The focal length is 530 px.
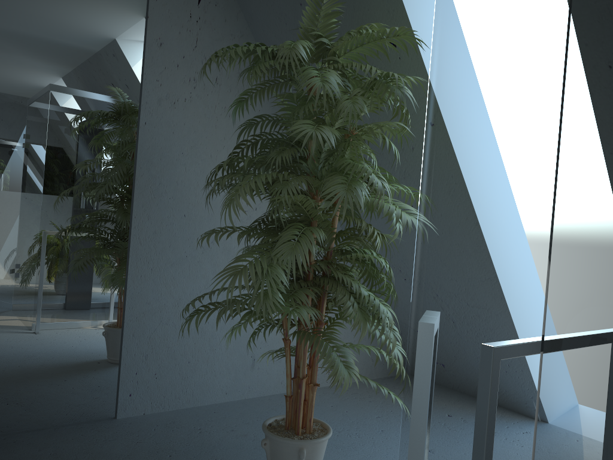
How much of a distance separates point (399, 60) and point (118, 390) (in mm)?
2170

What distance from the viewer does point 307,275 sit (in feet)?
6.79

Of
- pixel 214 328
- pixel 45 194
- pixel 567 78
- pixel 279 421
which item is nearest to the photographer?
pixel 567 78

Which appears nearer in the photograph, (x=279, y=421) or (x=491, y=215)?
(x=491, y=215)

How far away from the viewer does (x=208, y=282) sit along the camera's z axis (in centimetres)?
303

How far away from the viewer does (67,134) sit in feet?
8.36

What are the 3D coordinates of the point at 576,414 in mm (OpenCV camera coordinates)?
(222, 151, 437)

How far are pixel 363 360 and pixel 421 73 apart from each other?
7.10ft

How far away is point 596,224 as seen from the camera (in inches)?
17.1

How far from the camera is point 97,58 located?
8.58 feet

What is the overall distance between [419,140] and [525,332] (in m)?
2.30

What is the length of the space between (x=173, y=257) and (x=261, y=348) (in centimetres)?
82

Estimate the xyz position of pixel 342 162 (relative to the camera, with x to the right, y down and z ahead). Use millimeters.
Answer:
(123, -235, 1838)

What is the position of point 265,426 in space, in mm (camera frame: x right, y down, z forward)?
(-165, 787, 2130)

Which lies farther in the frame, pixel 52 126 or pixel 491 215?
pixel 52 126

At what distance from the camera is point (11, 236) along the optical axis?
2.43 m

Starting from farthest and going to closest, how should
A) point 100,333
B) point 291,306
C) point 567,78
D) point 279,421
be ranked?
point 100,333 → point 279,421 → point 291,306 → point 567,78

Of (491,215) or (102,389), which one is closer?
(491,215)

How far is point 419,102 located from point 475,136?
2.16 metres

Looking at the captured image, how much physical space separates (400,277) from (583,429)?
304 cm

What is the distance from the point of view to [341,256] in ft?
6.98

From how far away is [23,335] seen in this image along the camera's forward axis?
248cm

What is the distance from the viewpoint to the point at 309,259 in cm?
206
